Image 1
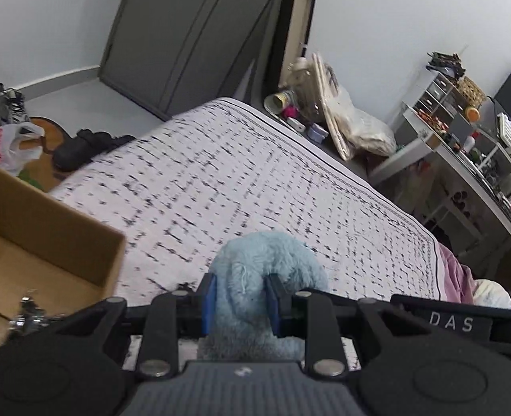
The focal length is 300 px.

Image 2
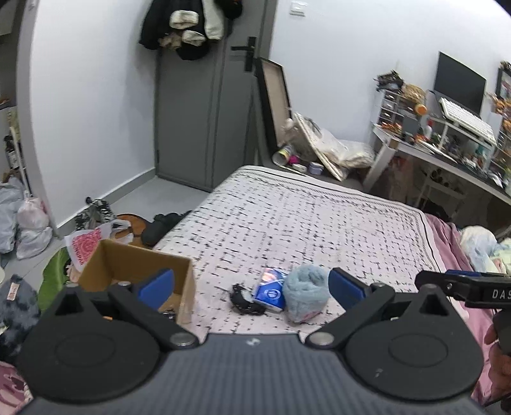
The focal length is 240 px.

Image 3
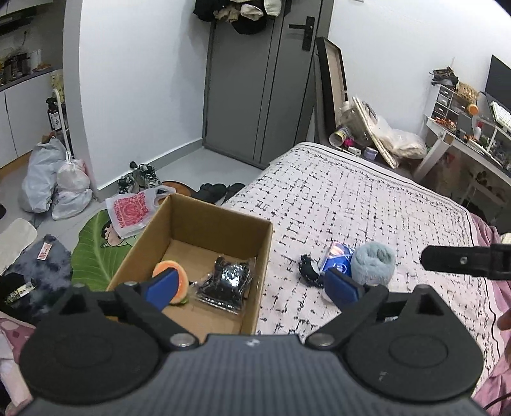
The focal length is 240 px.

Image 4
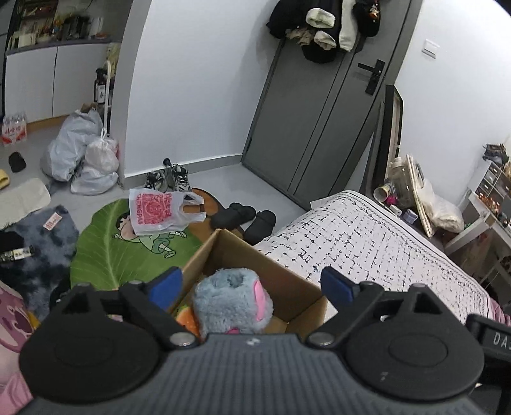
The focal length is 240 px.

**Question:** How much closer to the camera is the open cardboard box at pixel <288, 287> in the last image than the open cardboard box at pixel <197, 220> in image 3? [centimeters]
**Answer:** 6.6 centimetres

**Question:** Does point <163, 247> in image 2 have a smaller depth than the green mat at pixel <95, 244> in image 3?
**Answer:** yes

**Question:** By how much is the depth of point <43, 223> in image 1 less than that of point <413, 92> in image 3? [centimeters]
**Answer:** 70.8 centimetres

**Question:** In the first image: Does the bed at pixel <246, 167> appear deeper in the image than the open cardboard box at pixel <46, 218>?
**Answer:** yes

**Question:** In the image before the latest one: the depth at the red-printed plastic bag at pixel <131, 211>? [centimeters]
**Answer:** about 100.7 centimetres

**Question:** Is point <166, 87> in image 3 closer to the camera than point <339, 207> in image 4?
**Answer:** no

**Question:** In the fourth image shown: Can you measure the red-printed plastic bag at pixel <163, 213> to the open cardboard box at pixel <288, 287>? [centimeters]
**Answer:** about 84.0 centimetres

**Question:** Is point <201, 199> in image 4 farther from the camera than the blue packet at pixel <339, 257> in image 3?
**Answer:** yes

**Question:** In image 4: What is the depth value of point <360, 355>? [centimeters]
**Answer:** about 4.9 centimetres

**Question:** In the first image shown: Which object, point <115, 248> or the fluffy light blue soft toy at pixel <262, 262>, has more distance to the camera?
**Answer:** point <115, 248>

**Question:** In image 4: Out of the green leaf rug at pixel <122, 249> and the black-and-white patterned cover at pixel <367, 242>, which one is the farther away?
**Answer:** the green leaf rug

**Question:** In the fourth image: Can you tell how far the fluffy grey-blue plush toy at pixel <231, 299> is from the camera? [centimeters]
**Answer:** about 22.9 centimetres

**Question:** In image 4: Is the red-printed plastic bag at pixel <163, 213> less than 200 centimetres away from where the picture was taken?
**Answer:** yes

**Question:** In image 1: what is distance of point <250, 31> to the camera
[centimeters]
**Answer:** about 109.4 centimetres

